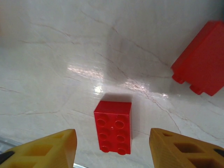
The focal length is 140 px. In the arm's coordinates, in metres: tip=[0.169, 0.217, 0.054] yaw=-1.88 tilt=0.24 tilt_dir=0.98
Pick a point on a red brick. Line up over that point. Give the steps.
Red brick: pixel (114, 128)
Where the gripper would land: (119, 114)
Offset right in the image ~ -0.005 m
Offset up in the image ~ -0.014 m
Image right, in the arm's axes = (cos(yaw), sin(yaw)) = (cos(-1.88), sin(-1.88)) = (-0.304, -0.953)
Image up, in the arm's axes = (-sin(yaw), cos(yaw)) = (0.953, -0.304)
Move = offset right * image right + offset up * image up = -0.005 * (-0.304, -0.953) + (-0.014) * (0.953, -0.304) = (-0.012, 0.009) m
Target = tip + move = (0.169, 0.217) + (-0.012, 0.009) = (0.157, 0.226) m
Length of the move = sqrt((-0.012)**2 + 0.009**2) = 0.015 m
Lined up before moving (within 0.02 m)? 0.015 < 0.02, so yes
